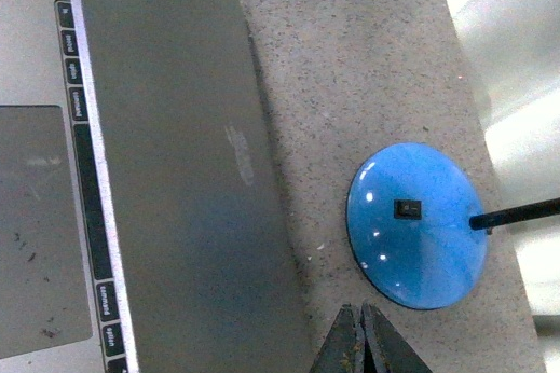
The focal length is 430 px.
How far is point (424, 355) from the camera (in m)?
0.338
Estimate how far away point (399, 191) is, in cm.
33.4
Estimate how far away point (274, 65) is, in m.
0.334
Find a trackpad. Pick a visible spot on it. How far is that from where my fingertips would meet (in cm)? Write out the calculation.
Where the fingertips would meet: pixel (346, 318), depth ≈ 10.0 cm
Trackpad: pixel (27, 302), depth ≈ 22.4 cm
Forward = object depth − fingertip depth = 22.4 − 10.0 = 12.4 cm
Right of the fingertips ≈ -15.7 cm
Down from the fingertips ≈ 2.0 cm
Distance = √(forward² + right² + down²) = √(12.4² + (-15.7)² + 2.0²) = 20.1 cm
